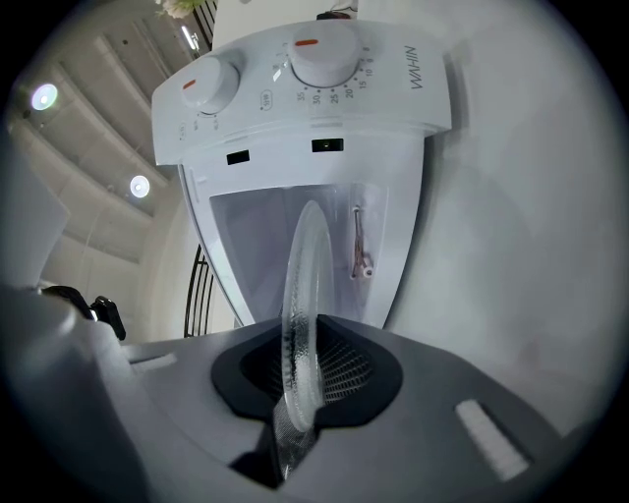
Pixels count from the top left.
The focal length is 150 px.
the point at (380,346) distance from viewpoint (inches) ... 2.5
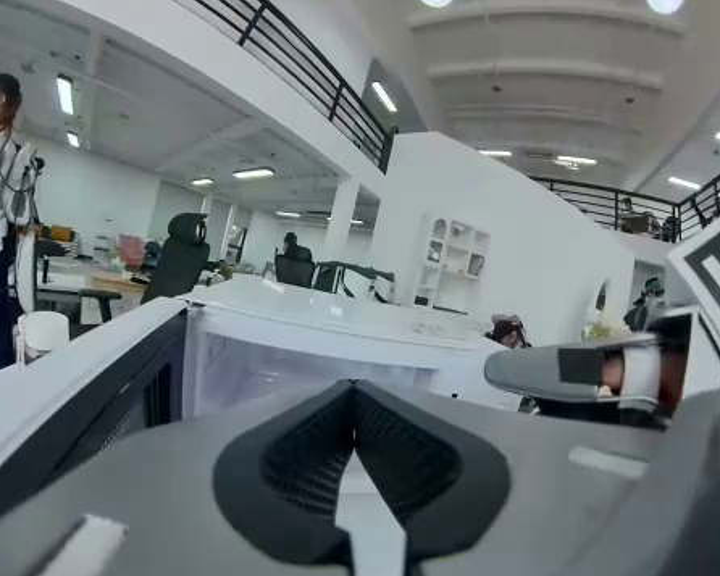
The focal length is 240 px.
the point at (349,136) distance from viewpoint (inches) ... 127.9
